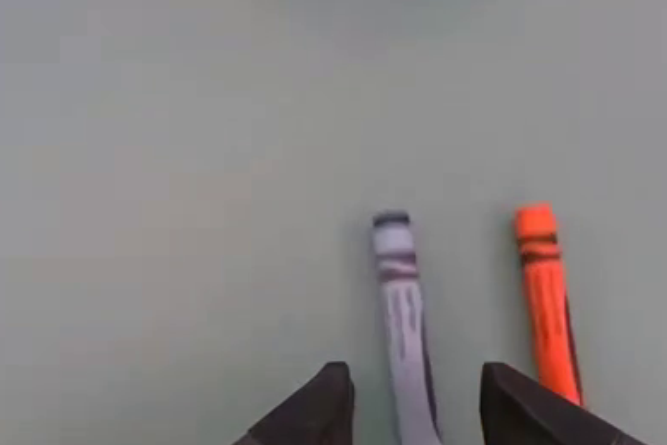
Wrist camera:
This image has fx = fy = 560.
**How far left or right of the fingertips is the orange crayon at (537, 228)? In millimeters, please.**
right: 31 millimeters

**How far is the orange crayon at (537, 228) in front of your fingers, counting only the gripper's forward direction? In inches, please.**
1.3 inches

